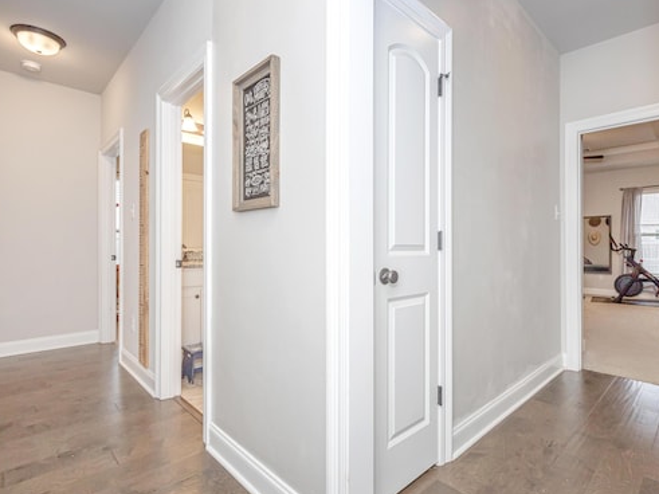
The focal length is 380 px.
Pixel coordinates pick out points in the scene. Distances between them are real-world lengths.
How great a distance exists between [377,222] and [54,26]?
3180 mm

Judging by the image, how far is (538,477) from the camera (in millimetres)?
1658

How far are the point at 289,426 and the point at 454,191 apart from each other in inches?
53.3

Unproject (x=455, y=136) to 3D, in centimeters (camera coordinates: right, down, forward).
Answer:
(66, -58, 195)

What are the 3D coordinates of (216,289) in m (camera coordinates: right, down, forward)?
(-0.58, 0.22, 2.02)

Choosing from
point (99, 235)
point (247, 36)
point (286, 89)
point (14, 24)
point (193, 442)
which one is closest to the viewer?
point (286, 89)

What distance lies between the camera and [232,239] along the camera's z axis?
6.10 feet

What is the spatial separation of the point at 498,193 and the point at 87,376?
3.42 meters

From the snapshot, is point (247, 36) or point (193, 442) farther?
point (193, 442)

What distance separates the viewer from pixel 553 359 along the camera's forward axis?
2.98m

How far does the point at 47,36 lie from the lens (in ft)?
10.3

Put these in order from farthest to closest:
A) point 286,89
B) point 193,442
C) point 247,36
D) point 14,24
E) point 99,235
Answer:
point 99,235
point 14,24
point 193,442
point 247,36
point 286,89

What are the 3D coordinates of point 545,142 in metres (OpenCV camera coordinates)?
(1.72, -0.82, 2.91)

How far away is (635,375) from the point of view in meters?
2.89

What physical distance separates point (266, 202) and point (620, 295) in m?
7.90

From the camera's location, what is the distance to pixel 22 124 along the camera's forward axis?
3950 mm

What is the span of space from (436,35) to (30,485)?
2.77 m

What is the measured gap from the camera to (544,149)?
2.89 meters

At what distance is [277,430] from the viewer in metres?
1.54

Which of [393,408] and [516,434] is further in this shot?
[516,434]

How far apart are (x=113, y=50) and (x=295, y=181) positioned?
298cm

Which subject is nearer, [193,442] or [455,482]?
[455,482]

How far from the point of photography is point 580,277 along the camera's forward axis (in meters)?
3.10
